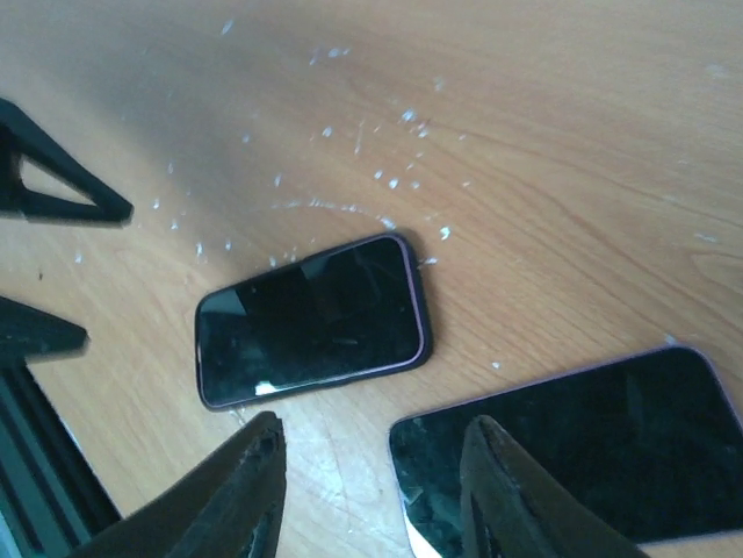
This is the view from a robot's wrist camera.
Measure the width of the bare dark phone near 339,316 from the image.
Roughly 0.072 m

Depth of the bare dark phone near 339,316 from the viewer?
Roughly 0.251 m

